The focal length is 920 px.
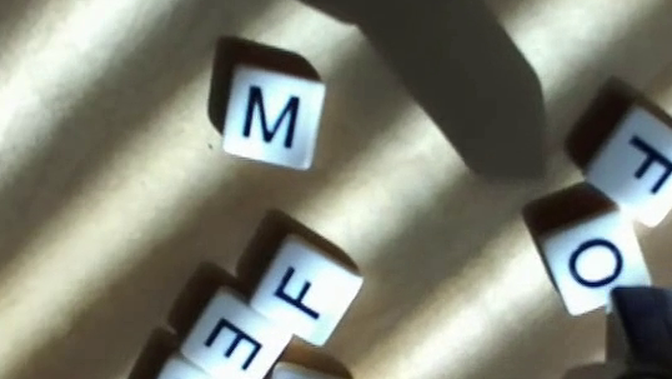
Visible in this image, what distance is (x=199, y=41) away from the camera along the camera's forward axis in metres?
0.196

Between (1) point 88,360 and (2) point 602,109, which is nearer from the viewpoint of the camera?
(2) point 602,109

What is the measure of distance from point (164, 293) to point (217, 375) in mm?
22

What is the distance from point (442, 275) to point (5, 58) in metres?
0.101

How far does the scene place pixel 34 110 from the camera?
20.7 cm

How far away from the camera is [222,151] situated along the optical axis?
0.200 m

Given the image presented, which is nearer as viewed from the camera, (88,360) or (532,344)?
(532,344)

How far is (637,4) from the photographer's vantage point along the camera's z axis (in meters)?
0.176

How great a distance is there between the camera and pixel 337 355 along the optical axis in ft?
0.669

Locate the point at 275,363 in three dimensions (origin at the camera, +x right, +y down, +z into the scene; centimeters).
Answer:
(-1.3, 3.8, 20.5)

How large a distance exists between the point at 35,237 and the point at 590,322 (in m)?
0.122

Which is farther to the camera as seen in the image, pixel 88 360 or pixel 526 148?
pixel 88 360

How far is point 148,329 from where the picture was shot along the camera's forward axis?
0.695 feet

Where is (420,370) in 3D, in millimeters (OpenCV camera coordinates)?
(19, 40, 201)

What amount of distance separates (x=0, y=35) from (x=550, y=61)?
4.44 inches

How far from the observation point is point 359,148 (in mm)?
194

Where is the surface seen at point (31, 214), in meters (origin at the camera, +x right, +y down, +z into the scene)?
(-0.064, 0.006, 0.212)

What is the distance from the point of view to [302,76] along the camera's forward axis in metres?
0.189

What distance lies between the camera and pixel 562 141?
0.184 m

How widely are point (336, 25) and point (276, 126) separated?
2.4 cm
